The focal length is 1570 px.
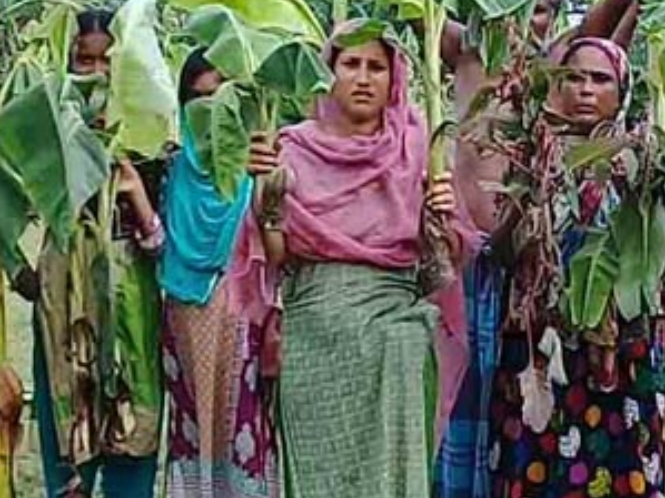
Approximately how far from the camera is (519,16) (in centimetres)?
388

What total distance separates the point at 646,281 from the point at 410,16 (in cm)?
93

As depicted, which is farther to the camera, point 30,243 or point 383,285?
point 30,243

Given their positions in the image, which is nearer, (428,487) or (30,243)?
(428,487)

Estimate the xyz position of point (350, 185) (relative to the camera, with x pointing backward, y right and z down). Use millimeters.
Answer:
(-3967, 45, -160)

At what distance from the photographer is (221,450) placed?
4.59m

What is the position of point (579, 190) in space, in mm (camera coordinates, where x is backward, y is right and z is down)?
(-3959, 618, -148)

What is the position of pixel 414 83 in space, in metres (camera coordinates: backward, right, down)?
(-4.46, 0.23, -0.47)

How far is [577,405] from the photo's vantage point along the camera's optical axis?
3.99 meters

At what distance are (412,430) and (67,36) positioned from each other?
162 centimetres

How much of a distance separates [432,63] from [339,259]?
546mm

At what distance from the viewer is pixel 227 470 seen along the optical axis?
4.58 meters

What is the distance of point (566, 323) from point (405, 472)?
55 centimetres

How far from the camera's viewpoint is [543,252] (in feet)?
12.8

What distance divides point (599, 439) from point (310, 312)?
793 mm

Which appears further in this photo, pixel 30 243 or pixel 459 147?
pixel 30 243

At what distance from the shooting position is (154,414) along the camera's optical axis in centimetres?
465

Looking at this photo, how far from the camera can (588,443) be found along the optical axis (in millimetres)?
3989

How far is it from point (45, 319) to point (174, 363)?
0.41 metres

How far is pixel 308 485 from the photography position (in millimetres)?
3979

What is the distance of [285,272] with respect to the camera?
409cm
